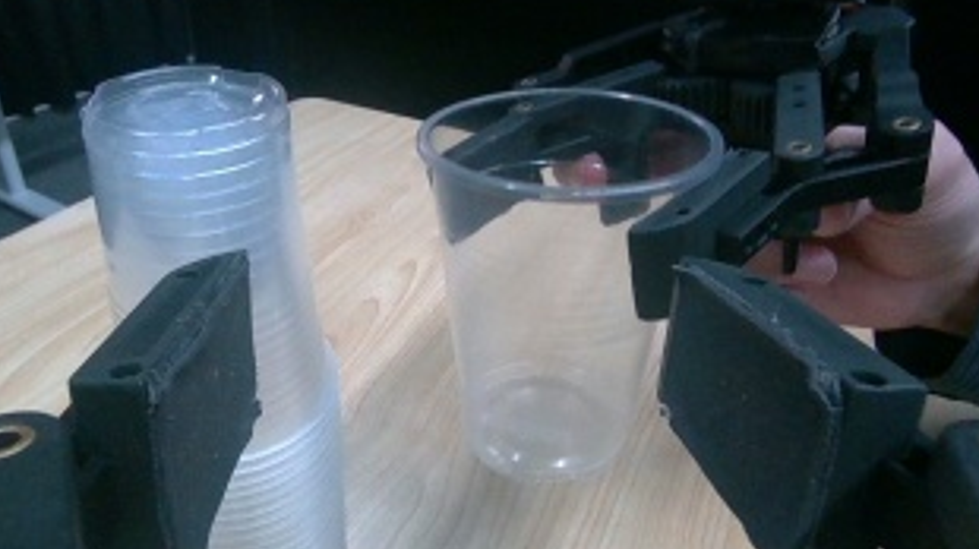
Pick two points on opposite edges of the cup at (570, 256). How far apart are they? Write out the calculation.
Physical span ≈ 10.7 cm
Edges: (570, 89), (570, 478)
Span in the image = 478 − 89 = 389 px
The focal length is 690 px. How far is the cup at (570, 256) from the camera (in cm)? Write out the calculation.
Depth = focal length × physical span ÷ span in the image = 690 × 10.7 ÷ 389 = 19.0 cm
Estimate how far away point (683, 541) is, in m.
0.28
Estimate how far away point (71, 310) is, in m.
0.40
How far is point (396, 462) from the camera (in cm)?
30.9
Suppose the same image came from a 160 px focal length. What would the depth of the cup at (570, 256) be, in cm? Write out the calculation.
Depth = focal length × physical span ÷ span in the image = 160 × 10.7 ÷ 389 = 4.4 cm
